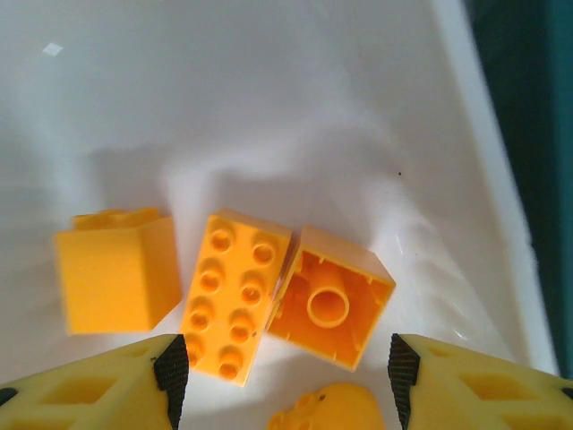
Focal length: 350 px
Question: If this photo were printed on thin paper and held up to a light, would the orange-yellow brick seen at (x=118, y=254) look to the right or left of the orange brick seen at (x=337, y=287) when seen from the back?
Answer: right

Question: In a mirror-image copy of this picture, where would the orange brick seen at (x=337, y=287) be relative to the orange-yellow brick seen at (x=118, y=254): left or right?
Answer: left

